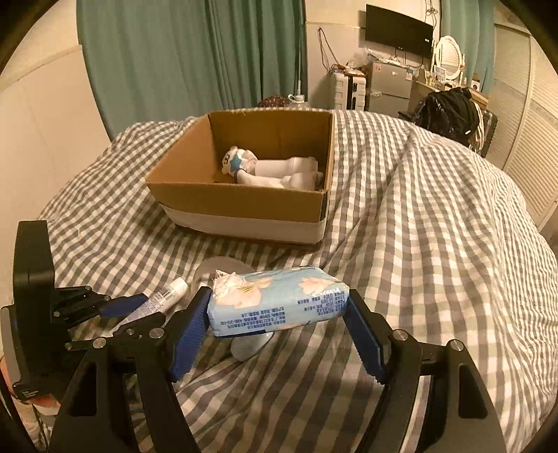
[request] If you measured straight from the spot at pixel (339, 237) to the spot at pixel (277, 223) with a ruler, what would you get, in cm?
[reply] 9.0 cm
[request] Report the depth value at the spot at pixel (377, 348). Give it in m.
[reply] 0.065 m
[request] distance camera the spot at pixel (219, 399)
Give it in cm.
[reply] 13.4 cm
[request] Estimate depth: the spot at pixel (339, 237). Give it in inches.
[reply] 10.7 in
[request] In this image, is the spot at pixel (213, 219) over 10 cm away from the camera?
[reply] yes
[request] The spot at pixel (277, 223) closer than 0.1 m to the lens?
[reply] no
